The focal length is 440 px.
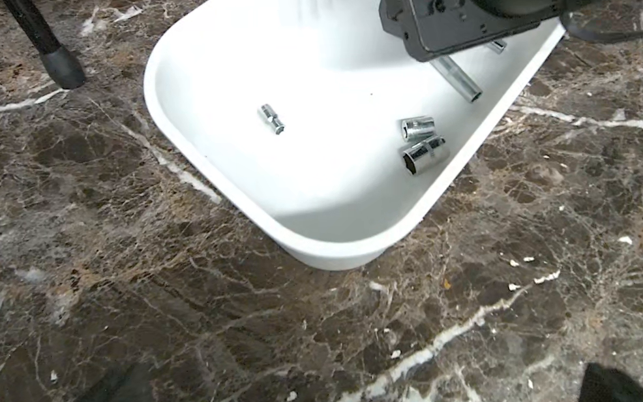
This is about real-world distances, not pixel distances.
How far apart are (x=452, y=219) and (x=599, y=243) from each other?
0.091 meters

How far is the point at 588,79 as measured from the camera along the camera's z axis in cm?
30.2

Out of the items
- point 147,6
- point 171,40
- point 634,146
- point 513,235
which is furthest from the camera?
point 147,6

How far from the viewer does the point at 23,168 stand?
28.4 cm

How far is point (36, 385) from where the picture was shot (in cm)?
23.9

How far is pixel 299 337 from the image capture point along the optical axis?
24.2 cm

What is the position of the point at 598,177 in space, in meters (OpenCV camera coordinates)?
(0.183, -0.014, 0.272)

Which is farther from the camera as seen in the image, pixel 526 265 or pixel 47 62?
pixel 47 62

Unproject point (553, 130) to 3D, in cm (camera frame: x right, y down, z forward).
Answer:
(16.2, -4.6, 28.6)

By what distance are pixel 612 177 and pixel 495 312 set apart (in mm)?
123

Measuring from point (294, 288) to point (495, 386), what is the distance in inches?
4.50

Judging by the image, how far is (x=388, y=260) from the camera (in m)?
0.256

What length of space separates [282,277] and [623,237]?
0.679ft

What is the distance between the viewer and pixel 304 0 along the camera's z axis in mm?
295

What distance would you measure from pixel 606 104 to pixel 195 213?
29.0 centimetres

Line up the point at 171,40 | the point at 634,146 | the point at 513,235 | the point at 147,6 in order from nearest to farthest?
the point at 171,40 → the point at 513,235 → the point at 634,146 → the point at 147,6

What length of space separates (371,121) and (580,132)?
14.7cm

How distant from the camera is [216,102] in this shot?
288mm

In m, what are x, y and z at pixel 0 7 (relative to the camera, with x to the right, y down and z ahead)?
(-0.233, -0.135, 0.336)

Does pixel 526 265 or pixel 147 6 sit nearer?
pixel 526 265

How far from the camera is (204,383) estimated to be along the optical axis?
0.236m

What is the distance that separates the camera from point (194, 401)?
0.765 ft
